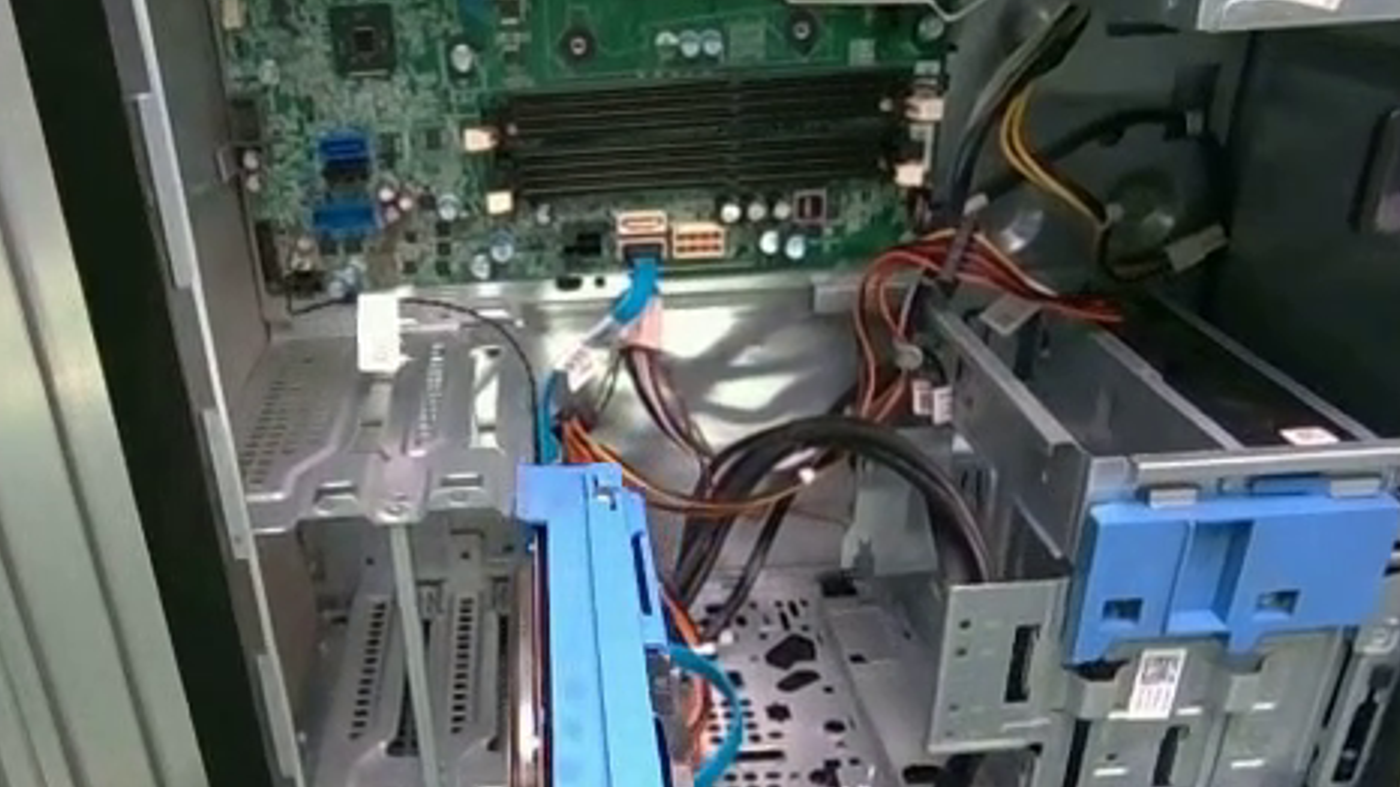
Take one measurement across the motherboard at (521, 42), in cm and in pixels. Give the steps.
True span ≈ 24.3 cm
Endpoints: (223, 42), (944, 42)
Span in the image = 944 − 223 = 721 px
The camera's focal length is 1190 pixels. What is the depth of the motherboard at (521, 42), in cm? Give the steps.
Distance from the camera = focal length × true span ÷ span in the image = 1190 × 24.3 ÷ 721 = 40.1 cm
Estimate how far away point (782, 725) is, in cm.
44.2
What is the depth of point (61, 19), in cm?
25.0
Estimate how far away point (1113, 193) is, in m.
0.434
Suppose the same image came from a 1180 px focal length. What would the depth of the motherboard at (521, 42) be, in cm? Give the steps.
Distance from the camera = focal length × true span ÷ span in the image = 1180 × 24.3 ÷ 721 = 39.8 cm
